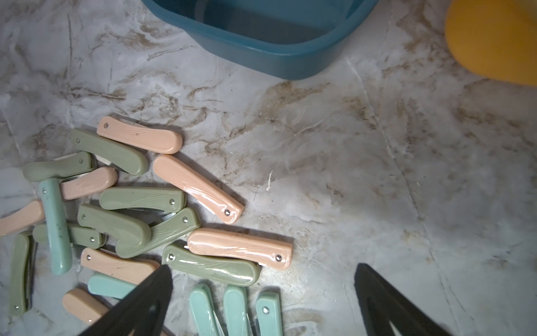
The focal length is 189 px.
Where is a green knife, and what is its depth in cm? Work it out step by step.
Position in the image: (210, 265)
Edge pixels: (207, 278), (213, 256)
Apparent span = sqrt((213 - 207)^2 + (278 - 256)^2) = 23 px
Actual span: about 2.0 cm
Distance from the camera = focal length * actual span / apparent span = 189 * 2.0 / 23 = 16.4 cm
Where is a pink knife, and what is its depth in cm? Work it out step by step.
Position in the image: (239, 247)
Edge pixels: (188, 238), (291, 257)
Apparent span = sqrt((291 - 188)^2 + (257 - 238)^2) = 105 px
Actual span: about 9.6 cm
Distance from the camera = focal length * actual span / apparent span = 189 * 9.6 / 105 = 17.3 cm
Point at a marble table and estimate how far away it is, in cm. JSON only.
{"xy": [362, 174], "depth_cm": 15.7}
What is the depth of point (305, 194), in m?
0.166
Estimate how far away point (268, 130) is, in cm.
17.3
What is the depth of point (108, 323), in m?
0.061
